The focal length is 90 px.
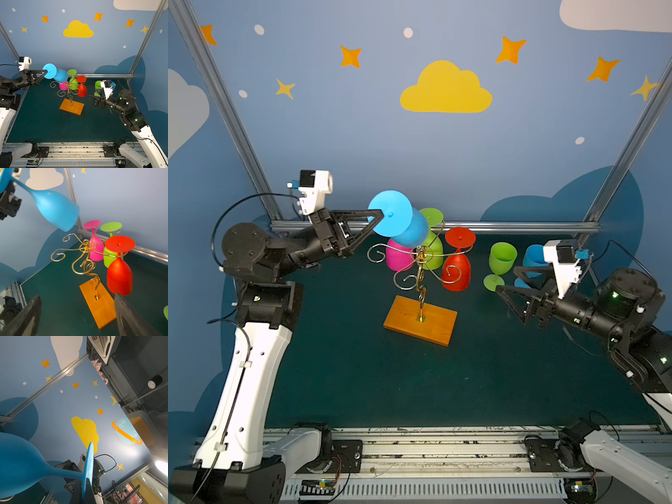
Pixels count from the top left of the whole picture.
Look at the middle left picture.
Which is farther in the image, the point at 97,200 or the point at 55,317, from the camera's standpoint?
the point at 97,200

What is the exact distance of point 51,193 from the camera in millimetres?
211

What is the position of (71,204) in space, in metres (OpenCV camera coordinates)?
(-0.033, -0.113, 0.231)

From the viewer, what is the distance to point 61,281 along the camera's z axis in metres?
0.645

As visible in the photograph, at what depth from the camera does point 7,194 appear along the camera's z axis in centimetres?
20.6

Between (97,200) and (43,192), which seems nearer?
(43,192)

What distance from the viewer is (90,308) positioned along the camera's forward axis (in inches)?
18.62

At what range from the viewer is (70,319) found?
0.470 m

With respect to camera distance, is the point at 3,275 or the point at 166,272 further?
the point at 3,275

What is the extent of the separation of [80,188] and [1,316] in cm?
87.1

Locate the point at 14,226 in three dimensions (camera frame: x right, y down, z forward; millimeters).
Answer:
(-480, -164, 605)

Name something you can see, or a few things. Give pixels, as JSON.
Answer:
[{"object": "red glass", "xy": [119, 275]}, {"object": "green glass", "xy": [109, 261]}, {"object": "pink glass", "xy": [96, 249]}]

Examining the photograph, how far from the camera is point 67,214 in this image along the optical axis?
0.742ft

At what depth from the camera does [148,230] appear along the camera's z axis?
563 millimetres

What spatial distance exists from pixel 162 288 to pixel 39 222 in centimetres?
84.2

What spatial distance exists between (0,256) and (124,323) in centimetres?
80.5

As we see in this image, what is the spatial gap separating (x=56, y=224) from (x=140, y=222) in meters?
0.524

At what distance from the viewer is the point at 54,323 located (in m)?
0.472
